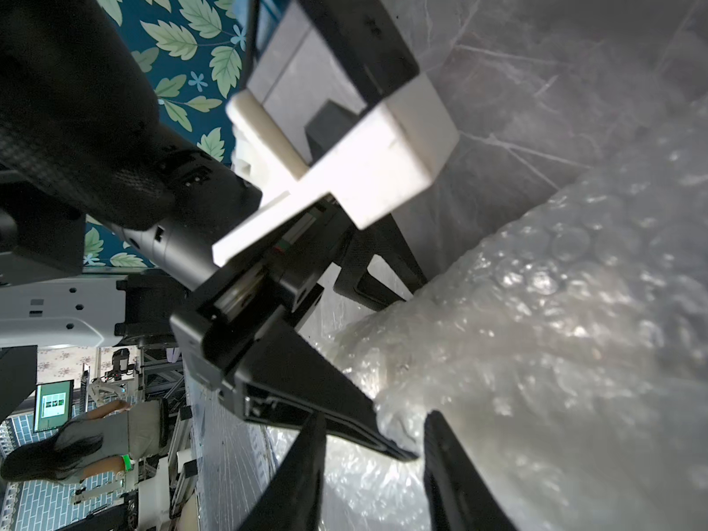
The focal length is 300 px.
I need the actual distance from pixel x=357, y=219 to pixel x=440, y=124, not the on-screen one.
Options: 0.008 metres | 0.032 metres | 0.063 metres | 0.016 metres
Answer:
0.032 metres
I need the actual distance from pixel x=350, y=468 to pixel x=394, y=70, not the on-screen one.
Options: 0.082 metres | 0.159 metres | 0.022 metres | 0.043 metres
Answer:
0.159 metres
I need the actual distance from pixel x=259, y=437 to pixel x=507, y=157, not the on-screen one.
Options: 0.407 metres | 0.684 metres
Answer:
0.407 metres
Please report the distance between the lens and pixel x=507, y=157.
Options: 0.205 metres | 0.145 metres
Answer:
0.145 metres
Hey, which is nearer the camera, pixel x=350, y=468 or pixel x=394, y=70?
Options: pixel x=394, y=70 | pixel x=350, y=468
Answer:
pixel x=394, y=70
